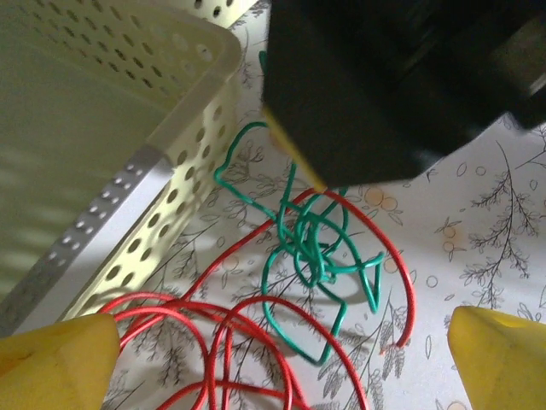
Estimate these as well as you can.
Given the point at column 491, row 195 and the point at column 307, row 341, return the one closer to the camera. Answer: The point at column 307, row 341.
which one closer to camera, the point at column 421, row 346 or the point at column 75, row 33? Answer: The point at column 421, row 346.
For this image, is the point at column 49, row 360 less than 30 mm away from the camera? (yes/no) Answer: No.
How much distance separates the camera from the point at column 415, row 153? Answer: Approximately 75 mm.
